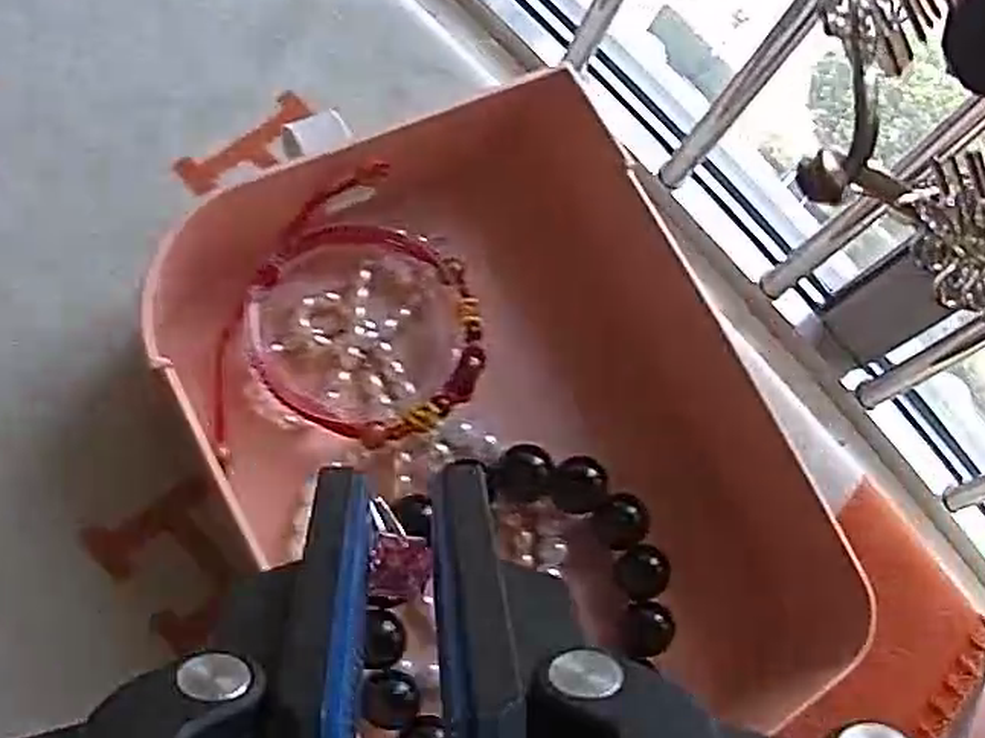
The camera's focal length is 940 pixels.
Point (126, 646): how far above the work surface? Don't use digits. zero inches
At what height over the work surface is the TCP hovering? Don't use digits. five inches
